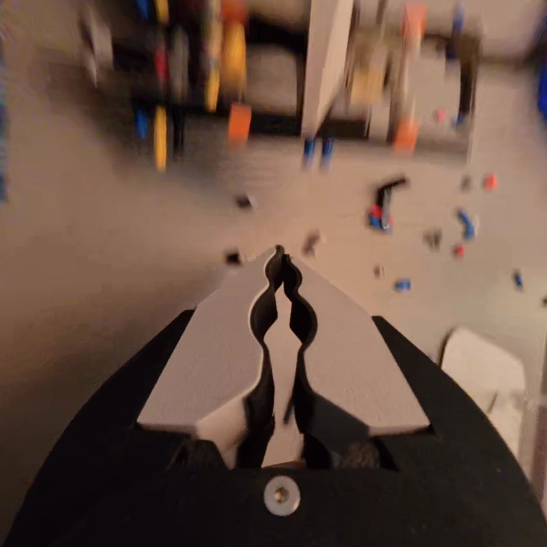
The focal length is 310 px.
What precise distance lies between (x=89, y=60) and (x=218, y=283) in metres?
0.108

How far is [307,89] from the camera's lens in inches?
4.93

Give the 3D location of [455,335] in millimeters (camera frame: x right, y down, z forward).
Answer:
(171, 59, 279)

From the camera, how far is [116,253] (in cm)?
14.9

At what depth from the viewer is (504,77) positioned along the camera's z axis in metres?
0.366

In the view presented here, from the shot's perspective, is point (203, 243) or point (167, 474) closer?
point (167, 474)

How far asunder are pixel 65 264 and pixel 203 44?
0.345 ft

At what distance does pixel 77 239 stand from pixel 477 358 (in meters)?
0.344

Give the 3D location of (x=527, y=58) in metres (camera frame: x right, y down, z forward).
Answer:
(0.332, -0.279, 0.399)

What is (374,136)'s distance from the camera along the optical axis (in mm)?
136

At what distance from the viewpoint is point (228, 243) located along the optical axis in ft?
0.582

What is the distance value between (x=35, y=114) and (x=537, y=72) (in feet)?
1.900

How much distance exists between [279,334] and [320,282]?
89mm

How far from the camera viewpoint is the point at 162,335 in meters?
0.086

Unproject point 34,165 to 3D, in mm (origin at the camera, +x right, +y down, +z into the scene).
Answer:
(-101, -45, 136)

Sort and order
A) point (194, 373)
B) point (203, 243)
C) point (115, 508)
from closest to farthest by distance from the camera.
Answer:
point (115, 508)
point (194, 373)
point (203, 243)

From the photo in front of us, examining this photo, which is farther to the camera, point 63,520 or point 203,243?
point 203,243

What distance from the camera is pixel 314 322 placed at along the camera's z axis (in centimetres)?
9.2

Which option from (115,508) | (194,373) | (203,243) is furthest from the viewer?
(203,243)

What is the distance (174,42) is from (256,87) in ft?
0.242

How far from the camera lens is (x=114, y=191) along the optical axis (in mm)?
150

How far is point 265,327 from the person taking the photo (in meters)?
0.107
